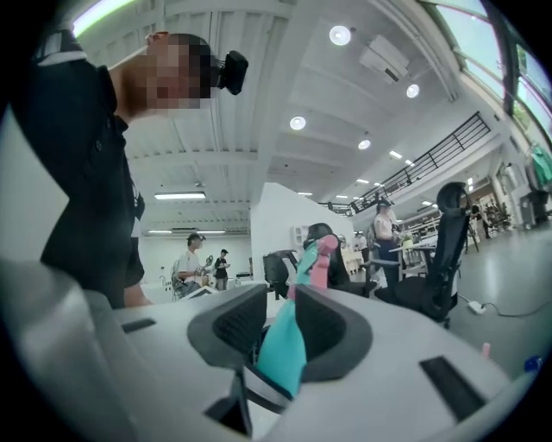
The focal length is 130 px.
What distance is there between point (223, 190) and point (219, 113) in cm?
195.6

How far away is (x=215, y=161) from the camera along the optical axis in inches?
74.36

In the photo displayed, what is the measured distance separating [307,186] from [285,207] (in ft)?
11.543

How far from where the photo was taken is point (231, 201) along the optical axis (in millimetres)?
3653

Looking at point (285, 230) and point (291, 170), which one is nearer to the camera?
point (285, 230)

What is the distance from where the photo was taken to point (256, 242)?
126.62 inches

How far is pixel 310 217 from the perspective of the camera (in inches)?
178.22

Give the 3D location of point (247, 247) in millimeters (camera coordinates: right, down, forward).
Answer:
(-1360, 1138, 5215)

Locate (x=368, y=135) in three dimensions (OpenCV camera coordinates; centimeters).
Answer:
(384.0, -367.3, 451.4)

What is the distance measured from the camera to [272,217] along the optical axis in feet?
12.754

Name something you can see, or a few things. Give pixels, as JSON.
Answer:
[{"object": "pink trigger", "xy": [323, 255]}]

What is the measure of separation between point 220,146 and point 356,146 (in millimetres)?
6046

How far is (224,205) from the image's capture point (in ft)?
11.989

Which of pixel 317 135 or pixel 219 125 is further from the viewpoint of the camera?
pixel 317 135

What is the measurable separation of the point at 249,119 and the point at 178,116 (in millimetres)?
951

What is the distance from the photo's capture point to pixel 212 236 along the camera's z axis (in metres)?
4.947

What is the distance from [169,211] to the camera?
3.673 metres

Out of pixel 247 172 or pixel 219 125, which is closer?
pixel 219 125
